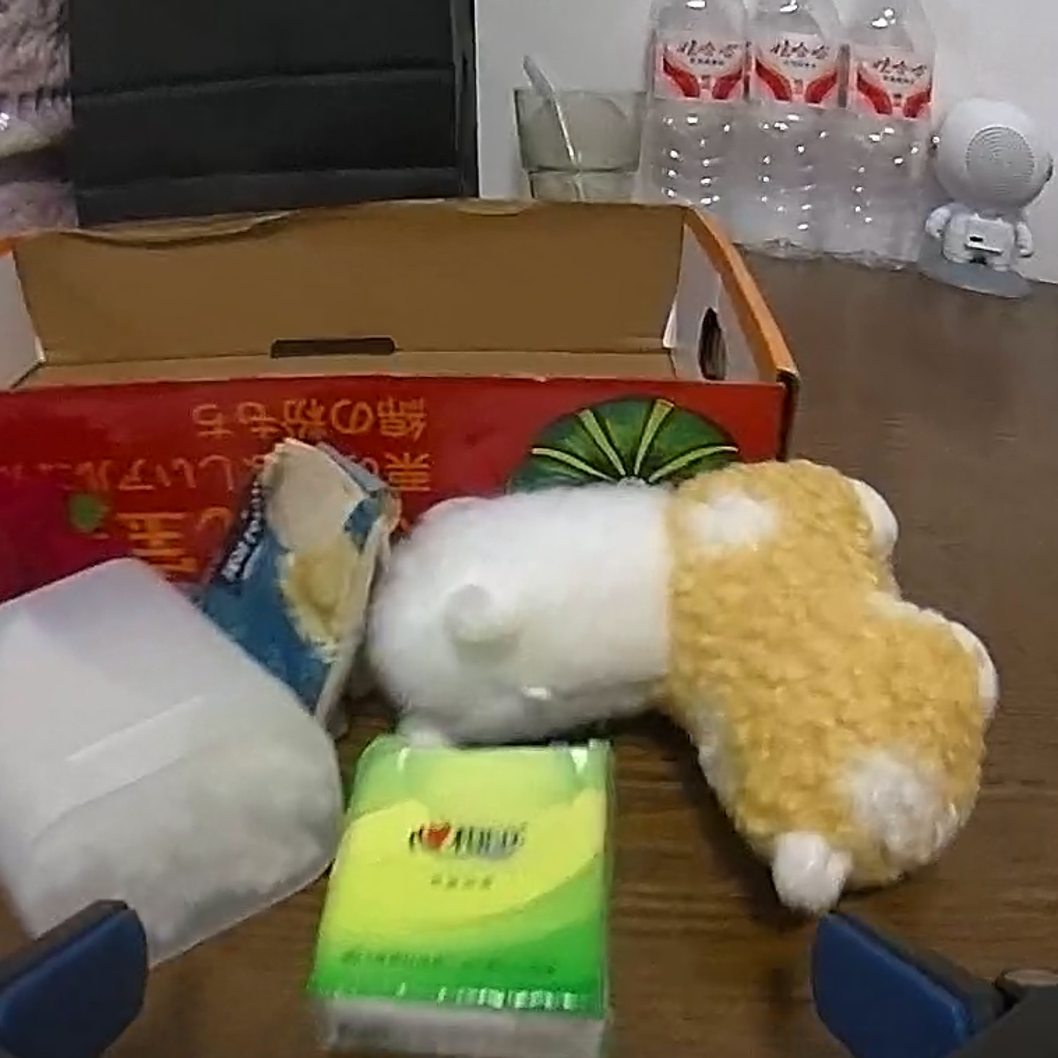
The estimated width of the green tissue pack is 0.05 m.
Checking the green tissue pack against the cardboard box at (198, 337), the farther from the camera turns out to be the cardboard box.
